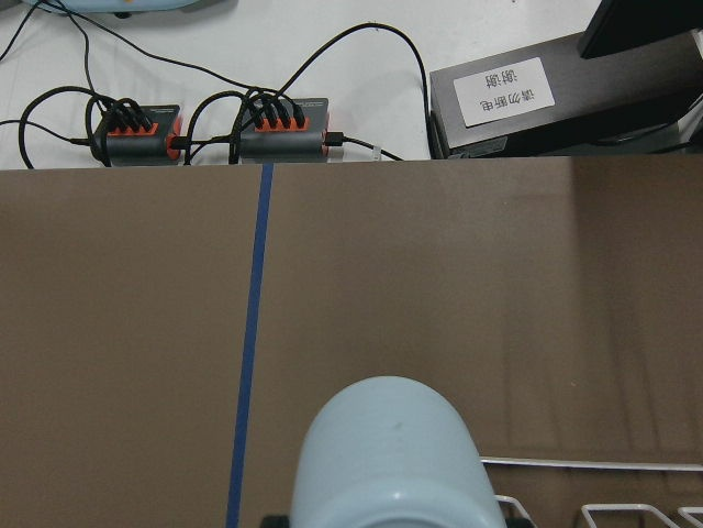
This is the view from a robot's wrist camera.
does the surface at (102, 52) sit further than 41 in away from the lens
No.
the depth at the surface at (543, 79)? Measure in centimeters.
45.8 cm.
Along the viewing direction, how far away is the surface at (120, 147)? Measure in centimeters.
55.7 cm.
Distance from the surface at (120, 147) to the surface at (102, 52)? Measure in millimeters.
167 mm.
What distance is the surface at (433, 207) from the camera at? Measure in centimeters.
41.3 cm.
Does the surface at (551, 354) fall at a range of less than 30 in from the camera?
Yes.
